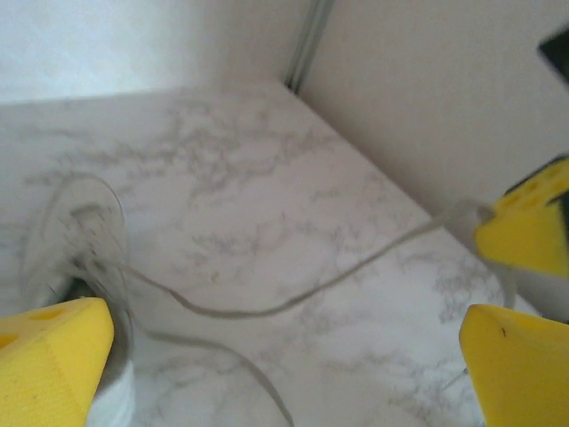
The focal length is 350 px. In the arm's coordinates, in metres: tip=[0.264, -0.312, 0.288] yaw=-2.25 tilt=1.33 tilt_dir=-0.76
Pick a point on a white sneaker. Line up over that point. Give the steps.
White sneaker: pixel (80, 230)
Spot straight below the gripper: below the image
Offset right in the image: about -0.137 m
Offset up in the image: about 0.165 m
Image right, in the arm's axes = (cos(yaw), sin(yaw)) = (cos(-2.25), sin(-2.25)) = (-0.628, -0.778)
Image up, in the arm's axes = (-sin(yaw), cos(yaw)) = (0.778, -0.628)
Move = offset right * image right + offset up * image up = -0.137 * (-0.628, -0.778) + 0.165 * (0.778, -0.628) = (0.214, 0.003) m
Target = tip + move = (0.264, -0.312) + (0.214, 0.003) = (0.478, -0.309) m
Length of the move = sqrt(0.214^2 + 0.003^2) = 0.214 m
Already lined up (within 0.02 m)? 0.214 >= 0.02, so no
